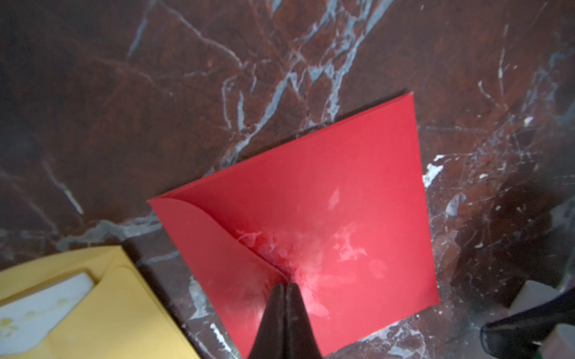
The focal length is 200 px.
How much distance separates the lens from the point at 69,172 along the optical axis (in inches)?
2.84

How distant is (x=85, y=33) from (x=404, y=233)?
14.2 cm

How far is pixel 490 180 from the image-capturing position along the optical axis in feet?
0.334

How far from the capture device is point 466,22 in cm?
8.1

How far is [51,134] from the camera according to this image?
0.068 metres

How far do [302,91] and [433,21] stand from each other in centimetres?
5.7

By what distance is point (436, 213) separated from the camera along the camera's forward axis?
0.334 ft

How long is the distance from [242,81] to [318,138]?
1.36 inches

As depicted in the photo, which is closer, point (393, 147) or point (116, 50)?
point (116, 50)

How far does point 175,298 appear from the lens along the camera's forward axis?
91 mm

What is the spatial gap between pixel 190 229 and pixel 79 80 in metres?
0.060

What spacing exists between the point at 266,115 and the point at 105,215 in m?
0.071

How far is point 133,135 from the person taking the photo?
2.85 inches

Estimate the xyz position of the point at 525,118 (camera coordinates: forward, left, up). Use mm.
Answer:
(96, -111, 27)

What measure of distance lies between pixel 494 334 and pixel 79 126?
204 millimetres

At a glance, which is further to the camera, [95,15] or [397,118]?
[397,118]

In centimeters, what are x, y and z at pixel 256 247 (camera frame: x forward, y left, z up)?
(8.8, 1.4, -2.8)

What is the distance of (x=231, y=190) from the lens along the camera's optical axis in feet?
0.266

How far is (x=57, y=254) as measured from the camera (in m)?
0.075

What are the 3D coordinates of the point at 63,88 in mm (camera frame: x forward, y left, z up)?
(66, 73, 28)
